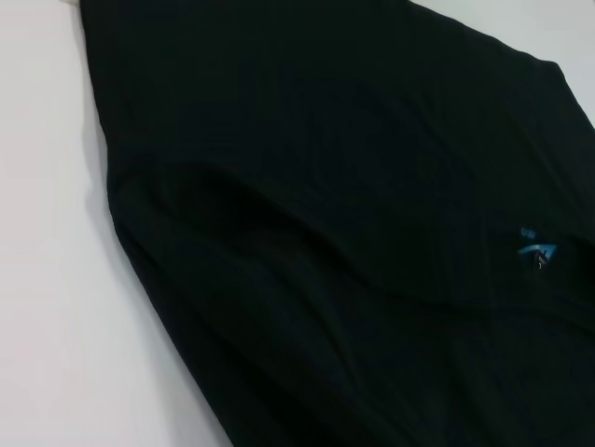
Please report the distance between the lens and point (76, 229). Report lengths in centimeters.
=> 21.6 cm.
Please report the distance between the lens and point (219, 274). Report lengths in centimeters.
=> 23.1 cm.
Please report the distance between the lens and point (275, 25). Report lengths in centimeters.
=> 37.0 cm.
